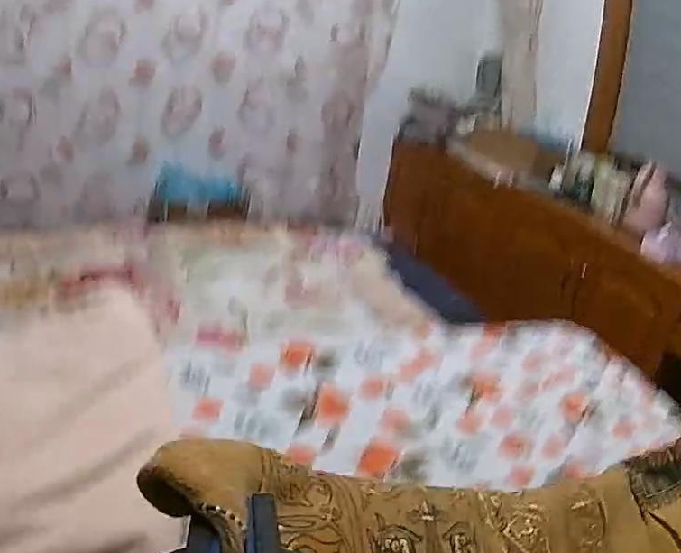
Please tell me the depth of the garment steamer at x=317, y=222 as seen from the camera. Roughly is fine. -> Not in view
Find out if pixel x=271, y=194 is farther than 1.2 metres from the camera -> Yes
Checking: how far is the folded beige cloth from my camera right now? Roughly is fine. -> Approx. 0.3 metres
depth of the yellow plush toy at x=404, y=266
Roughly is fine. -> No yellow plush toy in this image
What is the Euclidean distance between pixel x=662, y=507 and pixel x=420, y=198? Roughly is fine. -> Approx. 2.3 metres
